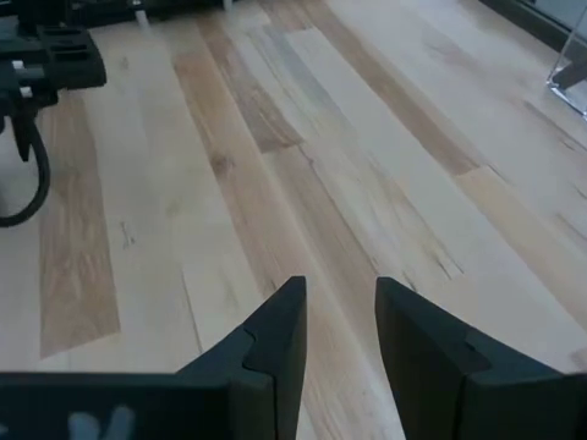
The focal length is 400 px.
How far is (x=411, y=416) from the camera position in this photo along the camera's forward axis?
8.0 cm

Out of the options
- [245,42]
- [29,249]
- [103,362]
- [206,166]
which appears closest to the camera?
[103,362]

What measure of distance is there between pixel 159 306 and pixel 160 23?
1.240 feet

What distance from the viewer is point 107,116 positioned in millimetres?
372

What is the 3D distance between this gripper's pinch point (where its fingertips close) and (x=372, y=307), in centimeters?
14.9

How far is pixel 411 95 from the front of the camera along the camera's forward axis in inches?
15.10

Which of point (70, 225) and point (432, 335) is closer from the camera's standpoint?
point (432, 335)

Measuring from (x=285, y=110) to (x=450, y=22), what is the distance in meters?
0.261

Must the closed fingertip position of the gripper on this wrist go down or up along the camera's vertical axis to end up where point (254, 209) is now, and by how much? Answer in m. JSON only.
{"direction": "up", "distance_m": 0.027}

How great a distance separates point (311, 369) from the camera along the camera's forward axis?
226mm

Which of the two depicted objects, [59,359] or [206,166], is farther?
[206,166]

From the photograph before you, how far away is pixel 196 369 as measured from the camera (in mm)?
60

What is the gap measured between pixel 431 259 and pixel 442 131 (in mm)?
139

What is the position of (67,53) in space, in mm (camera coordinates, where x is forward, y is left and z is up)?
(268, 151, 112)

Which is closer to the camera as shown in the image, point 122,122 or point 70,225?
point 70,225

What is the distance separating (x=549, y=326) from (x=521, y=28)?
387 mm

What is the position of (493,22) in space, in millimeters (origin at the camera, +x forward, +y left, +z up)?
(472, -242, 239)

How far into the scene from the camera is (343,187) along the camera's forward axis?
312 mm

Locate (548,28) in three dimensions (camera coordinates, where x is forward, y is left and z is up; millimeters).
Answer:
(437, -287, 216)

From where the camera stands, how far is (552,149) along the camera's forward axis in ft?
1.094

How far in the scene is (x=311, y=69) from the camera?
1.362 feet

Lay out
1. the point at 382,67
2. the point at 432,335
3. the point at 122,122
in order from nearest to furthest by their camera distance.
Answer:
the point at 432,335 → the point at 122,122 → the point at 382,67

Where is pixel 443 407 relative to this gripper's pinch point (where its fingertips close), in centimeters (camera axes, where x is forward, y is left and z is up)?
(-4.3, -1.2, -1.3)

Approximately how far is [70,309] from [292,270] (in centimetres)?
14.3

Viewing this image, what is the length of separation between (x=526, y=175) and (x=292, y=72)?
9.52 inches

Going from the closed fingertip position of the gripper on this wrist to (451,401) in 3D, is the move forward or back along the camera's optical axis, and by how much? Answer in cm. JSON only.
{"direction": "back", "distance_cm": 4.6}

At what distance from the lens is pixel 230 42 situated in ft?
1.479
